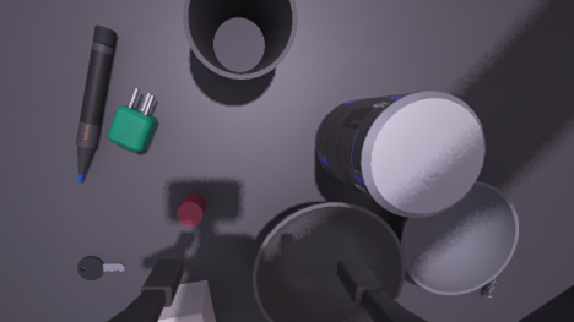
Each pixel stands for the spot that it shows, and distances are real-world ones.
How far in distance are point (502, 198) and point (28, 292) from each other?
1.441 ft

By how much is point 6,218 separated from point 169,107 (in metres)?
0.178

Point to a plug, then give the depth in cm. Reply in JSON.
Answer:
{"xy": [134, 124], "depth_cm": 23.2}

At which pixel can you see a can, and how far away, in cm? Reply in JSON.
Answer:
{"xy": [405, 151], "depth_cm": 18.5}

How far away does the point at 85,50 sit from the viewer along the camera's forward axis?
0.245 meters

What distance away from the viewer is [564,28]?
0.312m

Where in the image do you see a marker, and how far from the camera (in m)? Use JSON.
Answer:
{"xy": [95, 96], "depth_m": 0.237}

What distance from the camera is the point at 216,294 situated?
0.294 metres

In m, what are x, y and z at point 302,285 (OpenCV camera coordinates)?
(0.013, 0.122, 0.301)

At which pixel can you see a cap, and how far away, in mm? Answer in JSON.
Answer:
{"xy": [191, 209], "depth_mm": 249}

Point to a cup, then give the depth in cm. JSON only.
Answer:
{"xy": [239, 17], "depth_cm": 25.9}

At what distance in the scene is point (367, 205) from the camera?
30.6 centimetres

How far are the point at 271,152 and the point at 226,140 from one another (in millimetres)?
42

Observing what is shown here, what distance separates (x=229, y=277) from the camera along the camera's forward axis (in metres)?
0.294

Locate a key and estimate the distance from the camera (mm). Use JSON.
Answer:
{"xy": [96, 267], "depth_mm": 268}

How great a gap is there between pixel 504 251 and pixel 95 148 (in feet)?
1.247

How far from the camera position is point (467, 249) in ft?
1.060

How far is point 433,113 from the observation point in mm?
184

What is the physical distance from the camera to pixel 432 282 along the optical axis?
0.305 metres

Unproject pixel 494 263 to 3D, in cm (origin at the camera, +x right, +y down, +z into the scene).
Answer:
(19.0, 9.7, 30.9)
